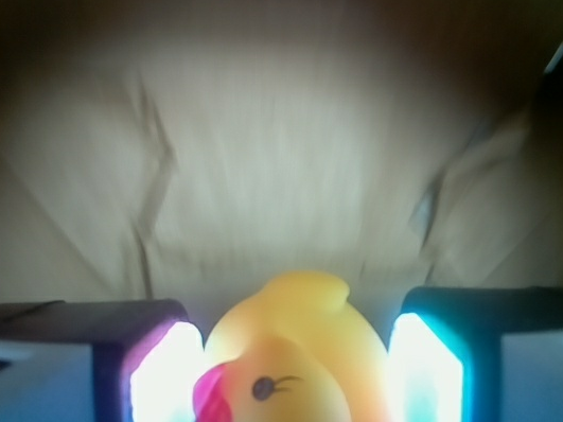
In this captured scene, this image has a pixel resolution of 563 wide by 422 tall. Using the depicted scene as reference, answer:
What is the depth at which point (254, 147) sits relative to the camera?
0.12m

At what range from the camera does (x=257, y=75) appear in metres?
0.12

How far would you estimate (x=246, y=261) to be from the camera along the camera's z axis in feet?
0.41

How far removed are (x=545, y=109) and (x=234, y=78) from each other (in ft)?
0.40

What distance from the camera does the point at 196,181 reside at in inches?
4.85

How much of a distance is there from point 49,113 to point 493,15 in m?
0.17

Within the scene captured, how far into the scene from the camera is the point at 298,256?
0.412 ft

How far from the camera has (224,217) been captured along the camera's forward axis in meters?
0.12

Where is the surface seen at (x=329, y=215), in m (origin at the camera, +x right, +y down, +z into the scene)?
(0.017, 0.002, 0.127)

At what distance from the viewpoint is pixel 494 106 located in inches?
5.12

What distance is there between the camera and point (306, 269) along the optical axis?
0.412 feet

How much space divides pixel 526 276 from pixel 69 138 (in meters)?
0.18

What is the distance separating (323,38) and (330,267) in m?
0.08

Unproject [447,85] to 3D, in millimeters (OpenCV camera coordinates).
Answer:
(64, -48, 131)

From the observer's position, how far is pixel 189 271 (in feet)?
0.40

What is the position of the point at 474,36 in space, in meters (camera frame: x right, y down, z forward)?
(0.073, -0.066, 0.125)

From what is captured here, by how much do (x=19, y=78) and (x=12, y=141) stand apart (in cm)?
2.3

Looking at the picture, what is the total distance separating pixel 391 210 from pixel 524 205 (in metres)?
0.05
